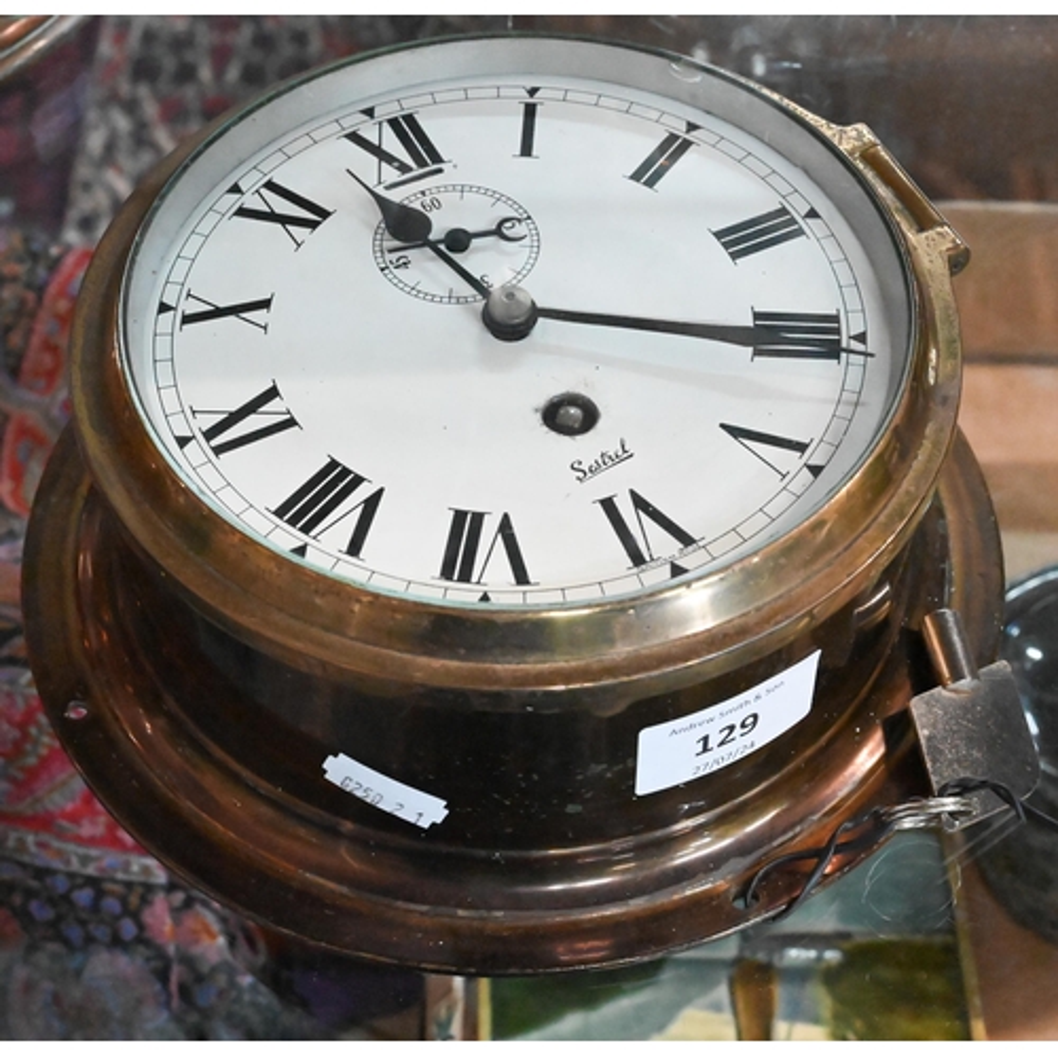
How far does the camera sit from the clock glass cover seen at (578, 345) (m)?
The clock glass cover seen at (578, 345) sits about 0.488 meters away.
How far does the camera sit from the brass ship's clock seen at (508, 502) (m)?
The brass ship's clock seen at (508, 502) sits about 0.461 meters away.
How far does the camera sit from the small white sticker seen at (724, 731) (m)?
The small white sticker seen at (724, 731) sits about 0.463 meters away.
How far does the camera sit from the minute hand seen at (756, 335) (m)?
The minute hand seen at (756, 335) sits about 0.490 meters away.
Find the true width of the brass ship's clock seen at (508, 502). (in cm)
I'd estimate 21.8 centimeters.
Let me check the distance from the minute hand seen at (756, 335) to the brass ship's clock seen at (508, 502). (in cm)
My estimate is 7.2 centimeters.
